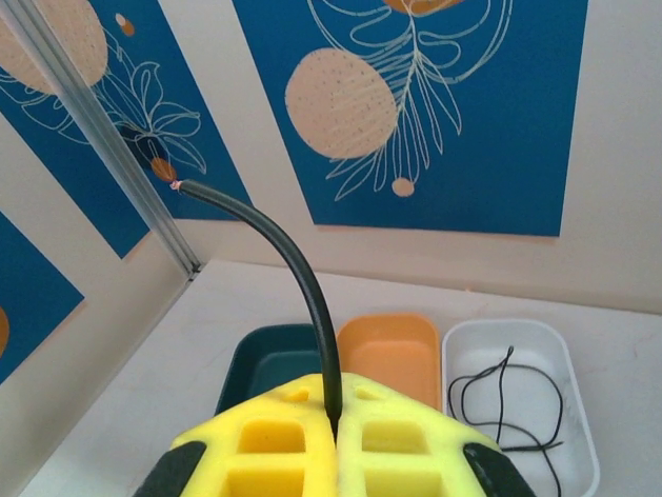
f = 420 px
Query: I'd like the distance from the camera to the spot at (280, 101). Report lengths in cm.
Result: 63.2
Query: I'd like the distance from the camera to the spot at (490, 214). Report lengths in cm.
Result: 63.0
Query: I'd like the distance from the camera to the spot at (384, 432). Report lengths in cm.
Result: 7.3
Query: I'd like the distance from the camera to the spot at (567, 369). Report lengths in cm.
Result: 53.7
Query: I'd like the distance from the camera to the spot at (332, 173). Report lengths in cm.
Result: 69.2
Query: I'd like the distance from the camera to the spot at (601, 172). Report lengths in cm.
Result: 52.3
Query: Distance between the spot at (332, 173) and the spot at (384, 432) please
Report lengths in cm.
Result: 63.9
